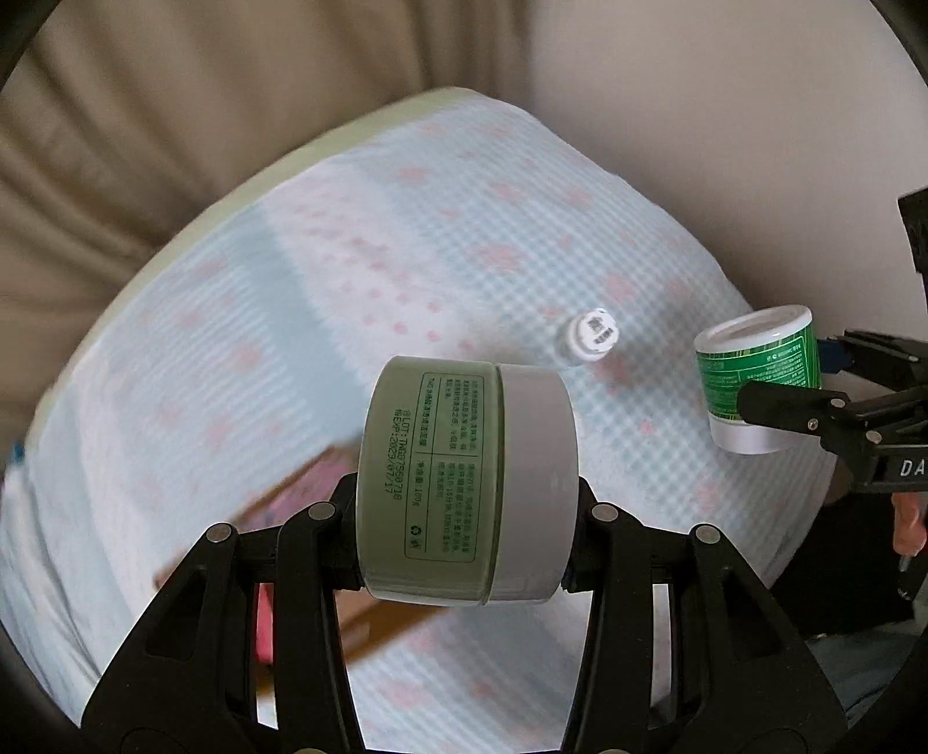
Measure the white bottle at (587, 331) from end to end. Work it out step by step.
Real size ≈ 4.3 cm
Edge pixels: (574, 317), (608, 352)
Size in the image = √((608 - 574)² + (352 - 317)²) = 49 px
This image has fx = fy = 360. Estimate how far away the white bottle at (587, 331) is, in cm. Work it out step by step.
Depth = focal length × real size / size in the image = 360 × 4.3 / 49 = 31.6 cm
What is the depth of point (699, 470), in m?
0.331
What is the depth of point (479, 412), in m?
0.083
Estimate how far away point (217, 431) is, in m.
0.368
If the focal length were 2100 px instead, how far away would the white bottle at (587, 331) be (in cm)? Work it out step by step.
Depth = focal length × real size / size in the image = 2100 × 4.3 / 49 = 184.3 cm
